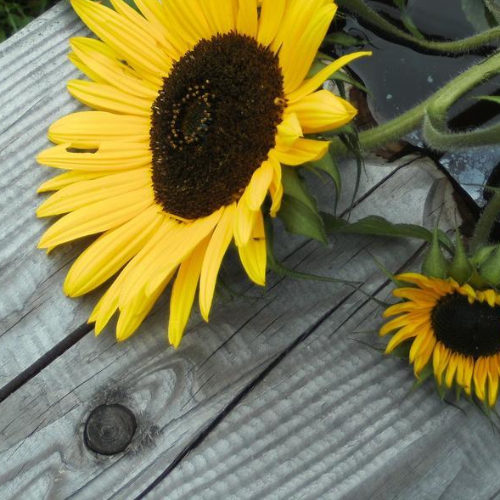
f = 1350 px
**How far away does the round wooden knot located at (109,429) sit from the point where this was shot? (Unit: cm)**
Roughly 52.8 cm

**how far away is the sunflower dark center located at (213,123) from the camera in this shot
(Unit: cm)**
Roughly 50.1 cm

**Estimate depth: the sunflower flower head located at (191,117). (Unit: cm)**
Roughly 50.9 cm

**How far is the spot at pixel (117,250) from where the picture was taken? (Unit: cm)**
Roughly 51.2 cm

